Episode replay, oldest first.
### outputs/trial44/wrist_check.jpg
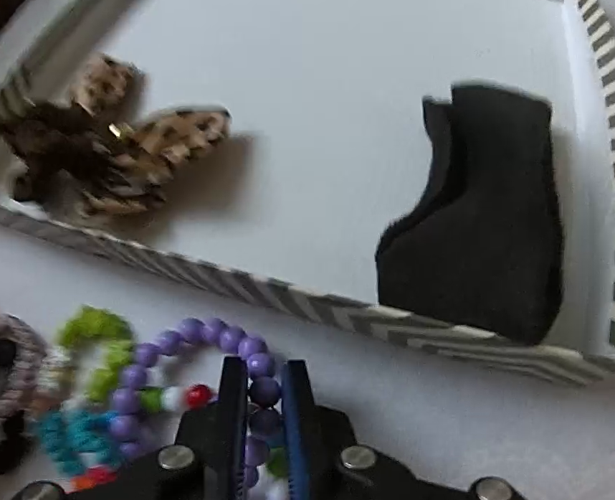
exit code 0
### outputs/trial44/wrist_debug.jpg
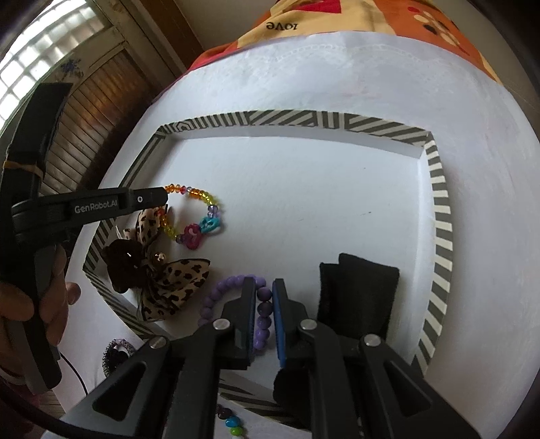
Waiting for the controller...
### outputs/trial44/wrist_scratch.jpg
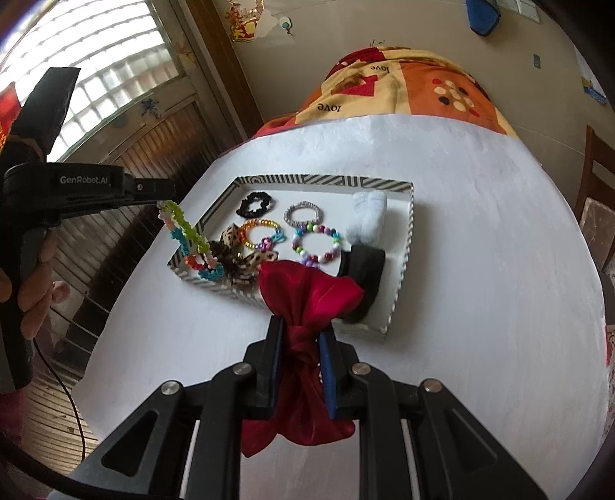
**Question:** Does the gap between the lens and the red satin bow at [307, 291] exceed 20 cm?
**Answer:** no

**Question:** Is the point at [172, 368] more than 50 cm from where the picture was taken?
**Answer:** no

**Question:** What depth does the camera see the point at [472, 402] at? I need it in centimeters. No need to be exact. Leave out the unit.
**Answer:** 15

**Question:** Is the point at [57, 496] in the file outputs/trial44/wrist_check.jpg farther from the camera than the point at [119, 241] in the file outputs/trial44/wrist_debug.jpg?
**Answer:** no

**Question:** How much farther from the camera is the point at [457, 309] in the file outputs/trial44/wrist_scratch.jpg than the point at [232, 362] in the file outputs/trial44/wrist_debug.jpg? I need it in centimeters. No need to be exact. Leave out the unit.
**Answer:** 15

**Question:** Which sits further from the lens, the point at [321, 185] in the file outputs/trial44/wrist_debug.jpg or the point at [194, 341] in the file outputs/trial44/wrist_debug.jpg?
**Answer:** point at [321, 185] in the file outputs/trial44/wrist_debug.jpg

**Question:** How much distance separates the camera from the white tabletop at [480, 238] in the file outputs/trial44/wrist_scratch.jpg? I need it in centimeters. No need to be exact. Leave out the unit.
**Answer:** 25

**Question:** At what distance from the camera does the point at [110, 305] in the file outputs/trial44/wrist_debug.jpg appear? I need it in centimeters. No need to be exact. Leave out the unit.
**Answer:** 14

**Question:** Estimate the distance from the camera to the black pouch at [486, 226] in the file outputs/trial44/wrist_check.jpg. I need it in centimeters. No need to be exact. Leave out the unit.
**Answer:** 11

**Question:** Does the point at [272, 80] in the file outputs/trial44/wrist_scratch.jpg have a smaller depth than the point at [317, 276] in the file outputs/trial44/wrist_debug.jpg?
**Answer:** no

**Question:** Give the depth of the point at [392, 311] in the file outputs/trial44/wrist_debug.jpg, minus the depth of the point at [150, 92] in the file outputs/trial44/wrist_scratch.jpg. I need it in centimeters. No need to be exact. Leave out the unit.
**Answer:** -30

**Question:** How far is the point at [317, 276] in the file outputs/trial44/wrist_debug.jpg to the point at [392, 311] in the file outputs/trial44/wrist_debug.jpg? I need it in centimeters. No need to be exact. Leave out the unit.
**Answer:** 6

